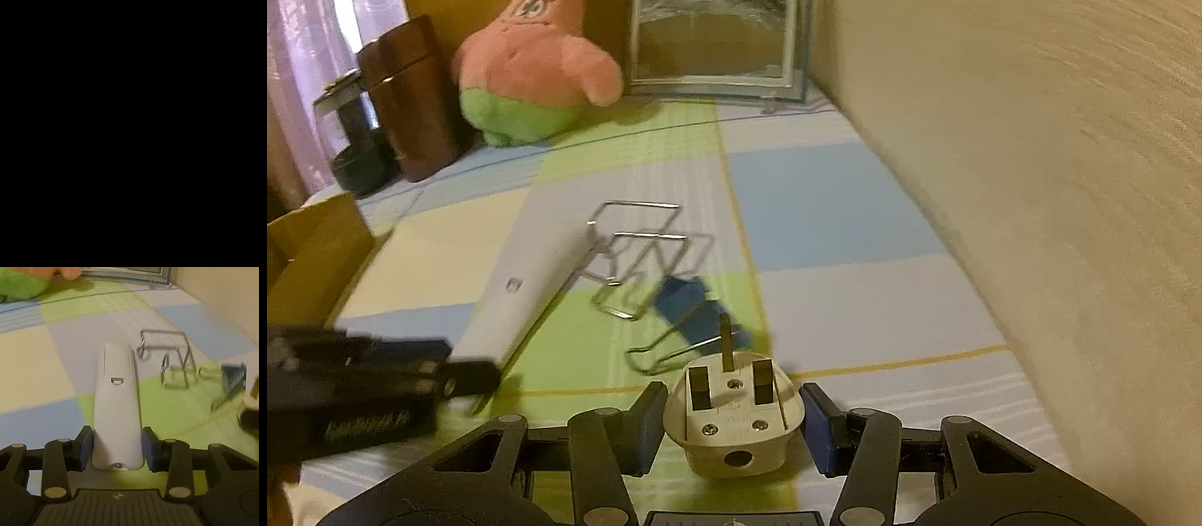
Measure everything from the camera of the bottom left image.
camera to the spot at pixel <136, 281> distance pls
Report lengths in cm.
39.2 cm.
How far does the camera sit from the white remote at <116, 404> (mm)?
169 mm.
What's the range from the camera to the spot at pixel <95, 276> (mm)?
385 mm.
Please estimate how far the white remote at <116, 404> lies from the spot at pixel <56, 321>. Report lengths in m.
0.183 m.
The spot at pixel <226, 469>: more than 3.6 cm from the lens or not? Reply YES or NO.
YES.
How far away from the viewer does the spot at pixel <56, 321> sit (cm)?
27.8 cm.
